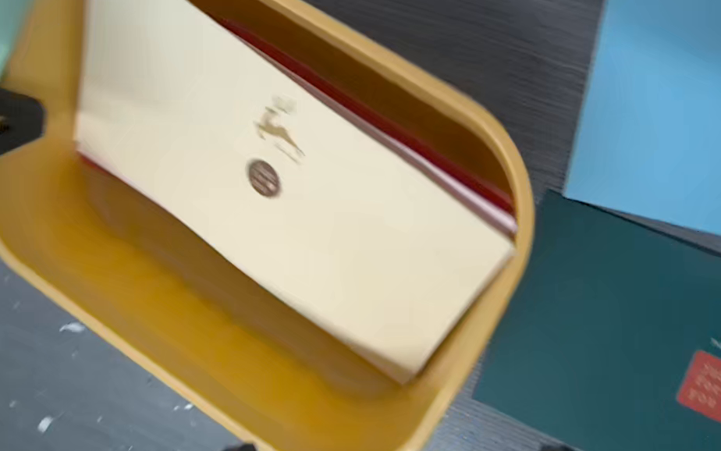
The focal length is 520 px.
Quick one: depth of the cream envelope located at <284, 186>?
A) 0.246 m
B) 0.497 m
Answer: A
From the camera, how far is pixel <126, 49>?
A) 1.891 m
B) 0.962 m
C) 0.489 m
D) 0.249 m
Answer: D
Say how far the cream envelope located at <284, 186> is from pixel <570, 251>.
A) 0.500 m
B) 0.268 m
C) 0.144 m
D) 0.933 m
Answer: C
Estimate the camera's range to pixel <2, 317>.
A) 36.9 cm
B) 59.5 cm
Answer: A
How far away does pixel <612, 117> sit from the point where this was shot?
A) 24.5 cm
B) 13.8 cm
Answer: A
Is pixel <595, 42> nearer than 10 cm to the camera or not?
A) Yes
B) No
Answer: B
